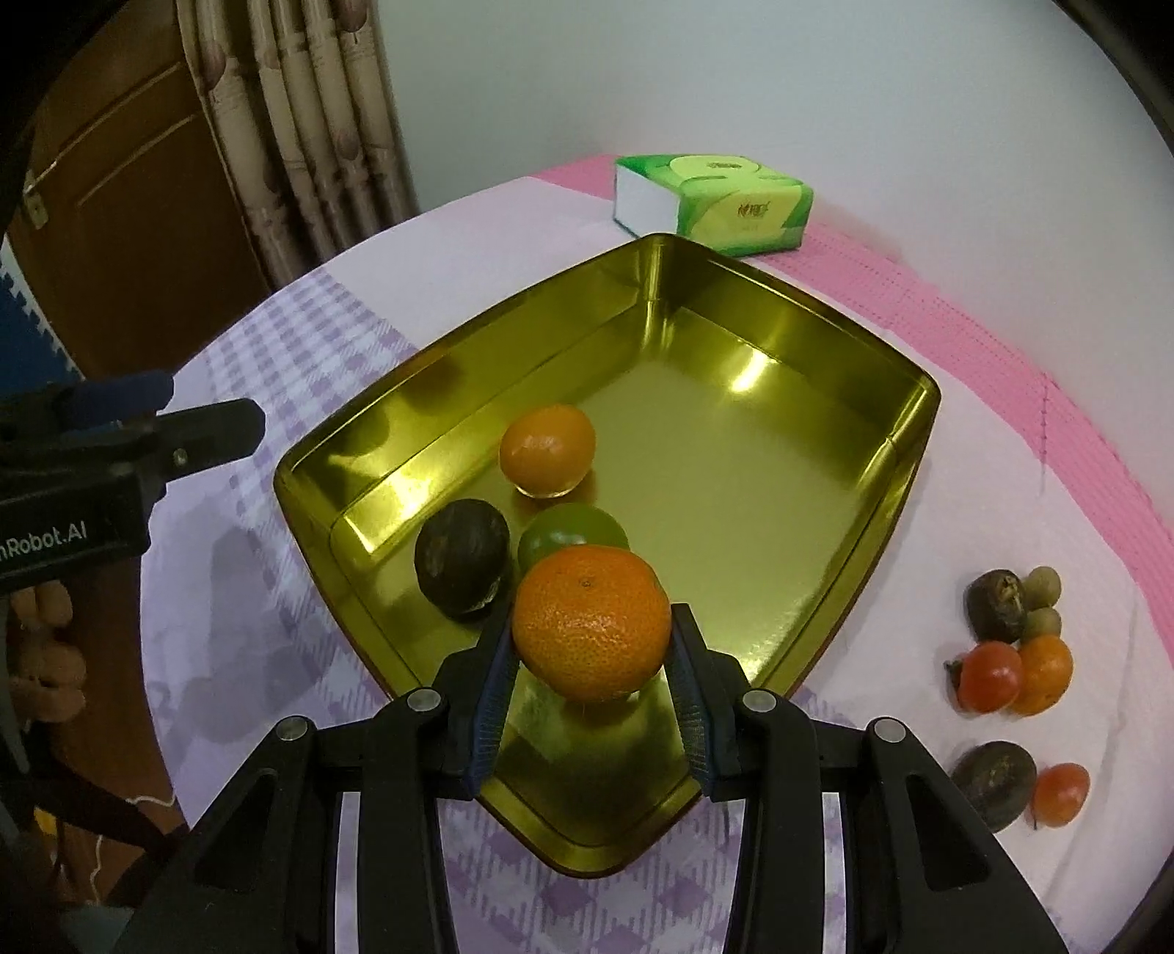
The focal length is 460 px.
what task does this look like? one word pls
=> Sorting
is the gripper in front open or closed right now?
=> Closed around a fruit
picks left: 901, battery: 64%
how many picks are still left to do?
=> There are 901 picks left.
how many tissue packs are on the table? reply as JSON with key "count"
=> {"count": 1}
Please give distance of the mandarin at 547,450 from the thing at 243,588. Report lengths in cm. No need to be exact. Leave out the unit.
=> 17
